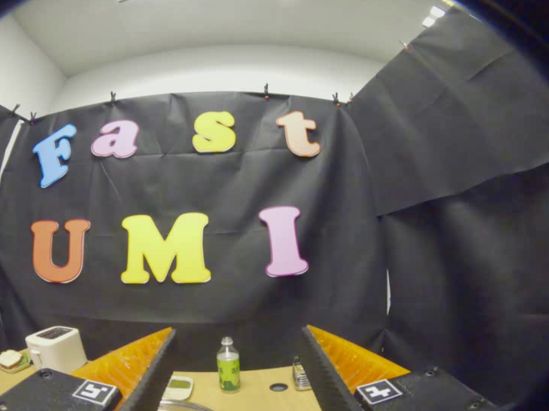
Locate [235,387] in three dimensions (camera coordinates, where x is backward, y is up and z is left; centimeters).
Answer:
(-47.3, -54.8, 8.1)

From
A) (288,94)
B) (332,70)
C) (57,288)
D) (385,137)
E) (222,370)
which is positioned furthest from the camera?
(332,70)

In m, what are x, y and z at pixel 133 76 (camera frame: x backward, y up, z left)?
(-1.526, 1.298, 1.091)

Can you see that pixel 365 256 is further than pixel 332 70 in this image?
No

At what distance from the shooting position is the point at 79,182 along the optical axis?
81.4 centimetres

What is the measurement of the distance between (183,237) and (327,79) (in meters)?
1.884

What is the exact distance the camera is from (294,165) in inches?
42.95

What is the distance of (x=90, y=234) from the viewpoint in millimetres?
762

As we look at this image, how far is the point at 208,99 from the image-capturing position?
1.141 meters

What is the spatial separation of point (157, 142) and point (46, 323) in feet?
3.468

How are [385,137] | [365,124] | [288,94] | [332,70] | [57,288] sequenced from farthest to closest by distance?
[332,70] → [288,94] → [365,124] → [385,137] → [57,288]

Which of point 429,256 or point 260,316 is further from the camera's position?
point 260,316

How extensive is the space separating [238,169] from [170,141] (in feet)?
1.152

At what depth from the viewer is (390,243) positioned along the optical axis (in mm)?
913

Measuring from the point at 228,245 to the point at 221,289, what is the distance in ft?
0.629

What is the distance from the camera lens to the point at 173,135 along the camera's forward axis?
1028 millimetres

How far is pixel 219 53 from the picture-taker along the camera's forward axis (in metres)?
1.681

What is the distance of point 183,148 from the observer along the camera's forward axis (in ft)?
3.336

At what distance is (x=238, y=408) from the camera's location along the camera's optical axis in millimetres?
399

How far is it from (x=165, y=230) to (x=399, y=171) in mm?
964

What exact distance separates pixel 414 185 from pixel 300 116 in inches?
27.64

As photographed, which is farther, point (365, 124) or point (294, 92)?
point (294, 92)

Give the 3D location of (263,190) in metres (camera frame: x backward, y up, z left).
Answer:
(-1.011, 0.072, 0.042)
